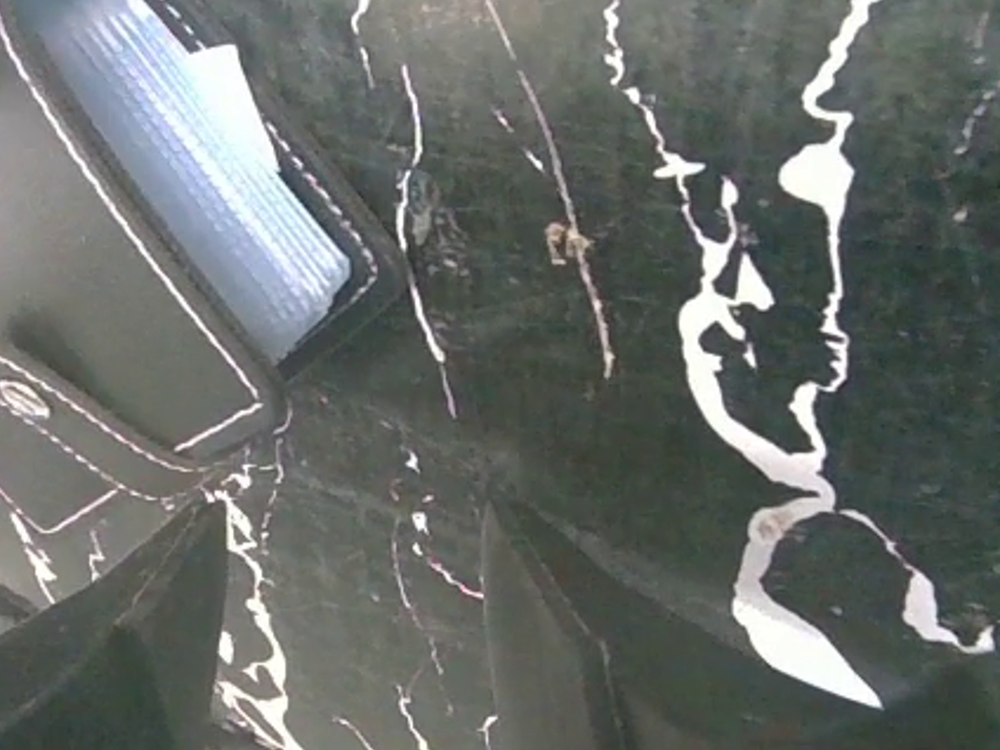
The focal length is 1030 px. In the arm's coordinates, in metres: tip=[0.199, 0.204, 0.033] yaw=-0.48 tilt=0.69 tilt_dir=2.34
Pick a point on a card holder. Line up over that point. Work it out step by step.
Card holder: at (140, 253)
Where the gripper would land: (440, 438)
Error right in the image ≈ -0.028 m
Error up in the image ≈ 0.038 m
Image right, in the arm's axes = (cos(yaw), sin(yaw)) = (cos(-0.48), sin(-0.48)) = (0.887, -0.462)
Image up, in the arm's axes = (-sin(yaw), cos(yaw)) = (0.462, 0.887)
Move = error right · image right + error up · image up = -0.028 · (0.887, -0.462) + 0.038 · (0.462, 0.887) = (-0.007, 0.047) m
Target = tip + move = (0.199, 0.204) + (-0.007, 0.047) = (0.192, 0.251) m
Length of the move = √((-0.007)² + 0.047²) = 0.048 m
Lined up to begin with (within 0.02 m)? 0.048 ≥ 0.02, so no
